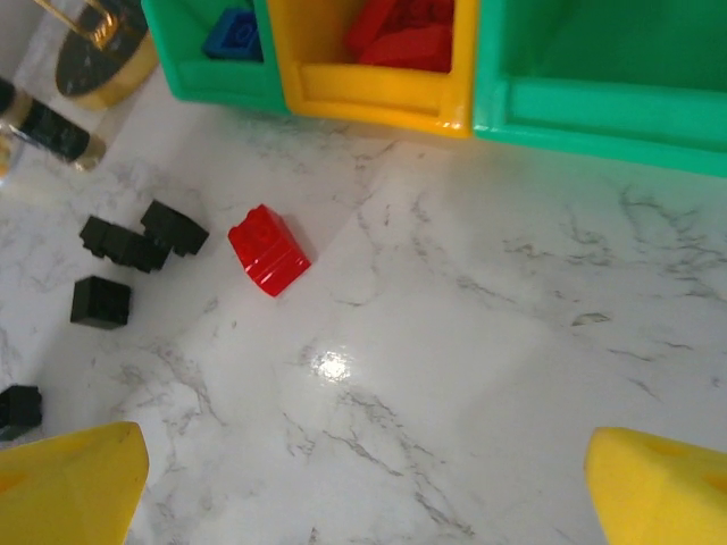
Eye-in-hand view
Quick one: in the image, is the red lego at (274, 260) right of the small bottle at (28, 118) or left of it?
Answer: right
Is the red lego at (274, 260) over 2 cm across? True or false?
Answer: true
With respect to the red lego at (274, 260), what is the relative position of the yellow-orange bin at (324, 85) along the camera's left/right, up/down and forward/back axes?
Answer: right: 3.0 cm, up: 9.8 cm and back: 1.2 cm
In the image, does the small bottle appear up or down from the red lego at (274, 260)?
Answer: up
